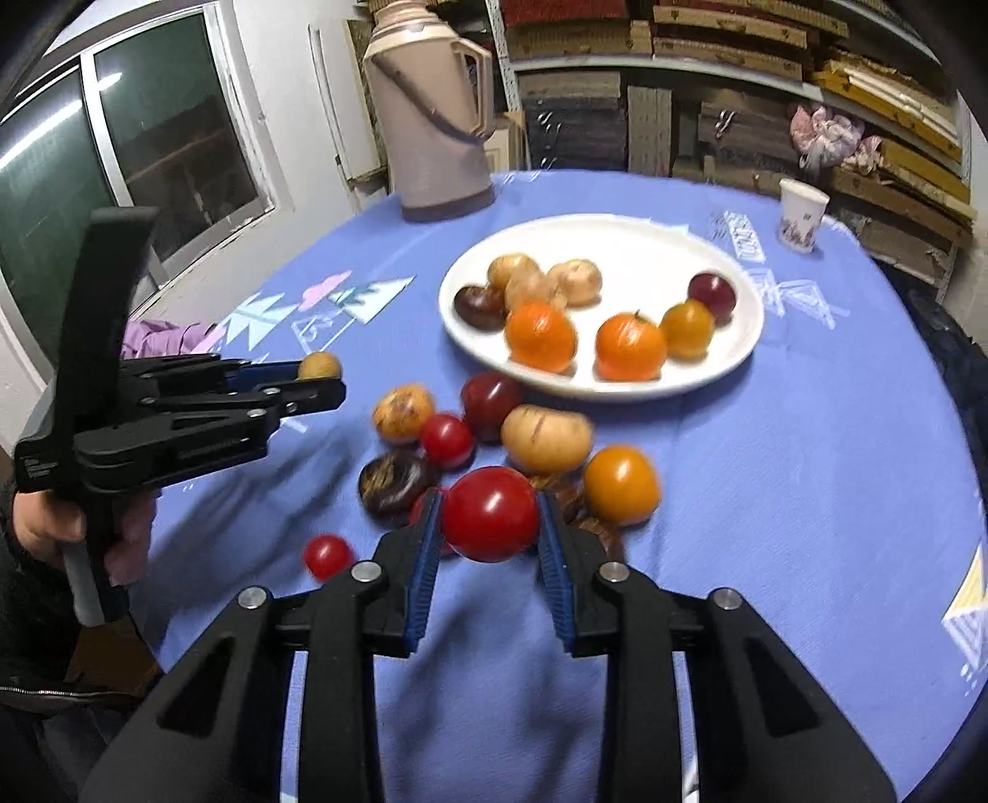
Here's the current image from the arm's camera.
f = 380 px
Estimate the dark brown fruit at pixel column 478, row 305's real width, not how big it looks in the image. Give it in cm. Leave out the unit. 3.8
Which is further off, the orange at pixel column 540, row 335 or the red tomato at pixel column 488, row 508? orange
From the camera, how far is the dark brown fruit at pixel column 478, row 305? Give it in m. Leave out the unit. 0.270
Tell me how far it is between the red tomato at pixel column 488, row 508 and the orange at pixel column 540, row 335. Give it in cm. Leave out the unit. 13.8
